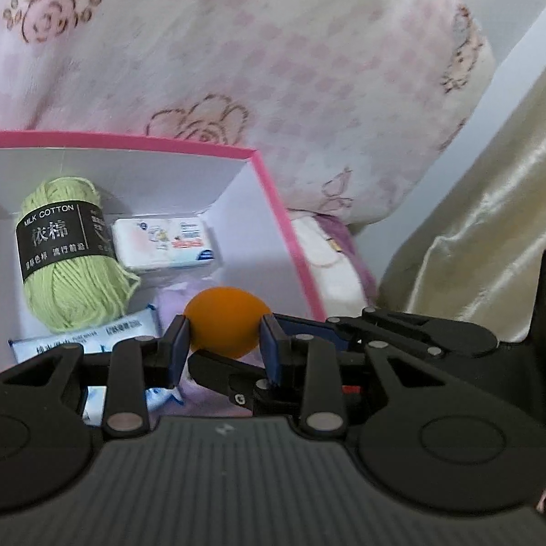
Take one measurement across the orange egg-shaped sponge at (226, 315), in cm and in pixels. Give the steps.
Physical size ≈ 3.2 cm
Edges: (218, 353), (233, 287)
Apparent size = √((233 - 218)² + (353 - 287)²) = 68 px
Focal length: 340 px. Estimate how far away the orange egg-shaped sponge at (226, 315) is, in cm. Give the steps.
Distance from the camera = focal length × physical size / apparent size = 340 × 3.2 / 68 = 16.0 cm
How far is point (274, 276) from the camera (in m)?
0.29
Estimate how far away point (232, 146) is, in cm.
28.4
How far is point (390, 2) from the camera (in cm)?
22.0
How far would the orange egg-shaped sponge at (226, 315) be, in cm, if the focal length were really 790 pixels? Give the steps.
Distance from the camera = focal length × physical size / apparent size = 790 × 3.2 / 68 = 37.2 cm
